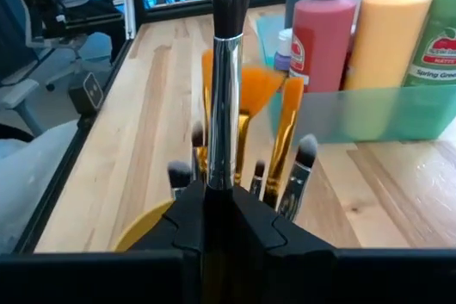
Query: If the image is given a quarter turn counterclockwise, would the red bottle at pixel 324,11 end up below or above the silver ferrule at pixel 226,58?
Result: above
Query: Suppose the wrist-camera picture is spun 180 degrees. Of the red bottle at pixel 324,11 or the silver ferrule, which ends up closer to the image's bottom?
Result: the red bottle
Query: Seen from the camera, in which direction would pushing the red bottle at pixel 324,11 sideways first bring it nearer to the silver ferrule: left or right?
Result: left
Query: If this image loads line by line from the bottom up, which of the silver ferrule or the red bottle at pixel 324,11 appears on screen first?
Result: the silver ferrule
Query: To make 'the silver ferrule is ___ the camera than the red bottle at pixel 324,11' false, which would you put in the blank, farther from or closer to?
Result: farther from
